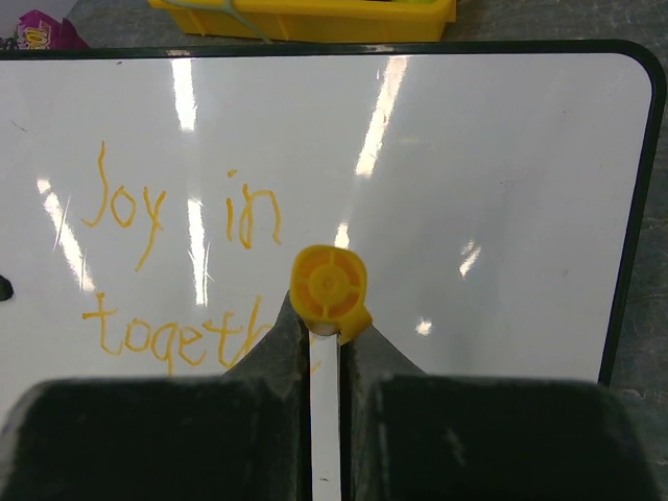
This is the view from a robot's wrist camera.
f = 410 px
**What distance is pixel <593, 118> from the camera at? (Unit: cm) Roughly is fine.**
19

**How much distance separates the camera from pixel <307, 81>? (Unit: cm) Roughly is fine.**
21

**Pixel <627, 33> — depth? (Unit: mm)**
381

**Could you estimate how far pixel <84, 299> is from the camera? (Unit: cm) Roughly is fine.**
26

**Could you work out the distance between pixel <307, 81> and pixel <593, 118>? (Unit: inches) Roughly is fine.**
6

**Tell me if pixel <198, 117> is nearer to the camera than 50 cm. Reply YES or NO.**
YES

